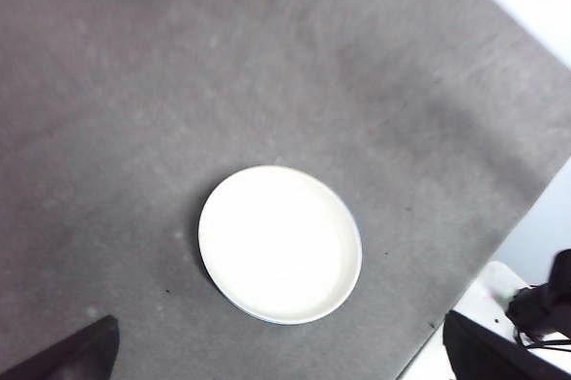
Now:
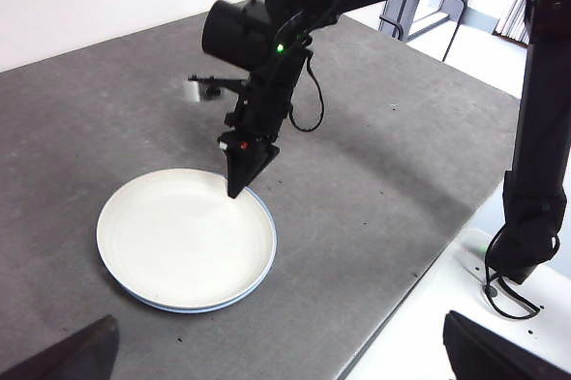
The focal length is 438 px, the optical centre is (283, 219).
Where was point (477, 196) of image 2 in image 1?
[510, 219]
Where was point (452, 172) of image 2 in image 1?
[488, 183]
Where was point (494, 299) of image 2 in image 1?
hidden
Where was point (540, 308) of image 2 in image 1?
hidden
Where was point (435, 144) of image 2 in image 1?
[476, 140]
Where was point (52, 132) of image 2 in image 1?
[17, 95]
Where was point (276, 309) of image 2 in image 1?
[282, 369]
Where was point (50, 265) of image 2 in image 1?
[26, 303]
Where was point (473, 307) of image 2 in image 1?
hidden
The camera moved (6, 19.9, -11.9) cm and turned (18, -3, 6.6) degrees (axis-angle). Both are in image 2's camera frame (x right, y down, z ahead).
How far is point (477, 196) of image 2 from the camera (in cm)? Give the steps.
Match in image 1: (510, 219)
Lens distortion: small
With the camera's turn undone = (510, 219) rotated by (-18, 3, -6.6) degrees = (557, 333)
Disparity in y = 333 - 196 = 137 px
Pixels from centre = 333 - 219 = 114 px
Depth = (focal length * move down - pixels from centre * move ahead) / disparity = (438 * 19.9 - 114 * (-11.9)) / 137 = (8716.2 - (-1356.6)) / 137 = 10072.8 / 137 = 73.5 cm
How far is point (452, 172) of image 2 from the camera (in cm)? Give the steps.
Match in image 1: (488, 183)
Lens distortion: small
With the camera's turn undone = (488, 183) rotated by (-18, 3, -6.6) degrees = (523, 297)
Disparity in y = 297 - 172 = 125 px
Pixels from centre = 297 - 219 = 78 px
Depth = (focal length * move down - pixels from centre * move ahead) / disparity = (438 * 19.9 - 78 * (-11.9)) / 125 = (8716.2 - (-928.2)) / 125 = 9644.4 / 125 = 77.2 cm
